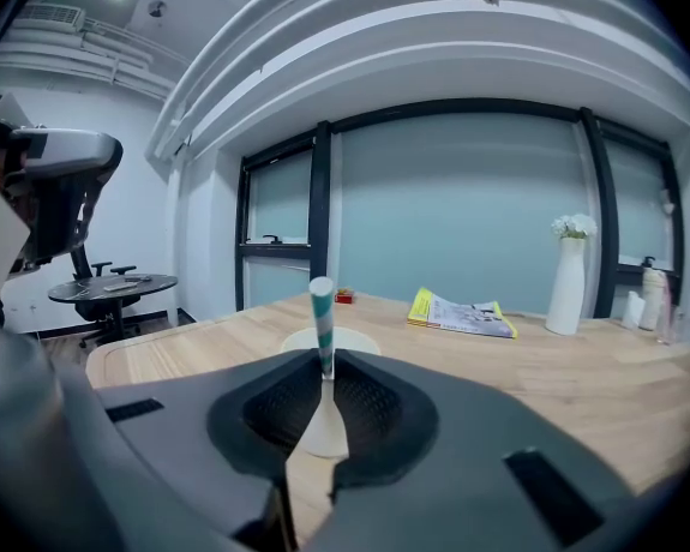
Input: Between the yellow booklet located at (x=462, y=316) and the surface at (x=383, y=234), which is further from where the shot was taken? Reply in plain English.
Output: It would be the surface at (x=383, y=234).
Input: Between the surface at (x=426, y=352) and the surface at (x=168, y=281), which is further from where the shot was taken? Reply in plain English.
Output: It would be the surface at (x=168, y=281).
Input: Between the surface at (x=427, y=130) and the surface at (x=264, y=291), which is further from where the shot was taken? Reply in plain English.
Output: It would be the surface at (x=264, y=291).
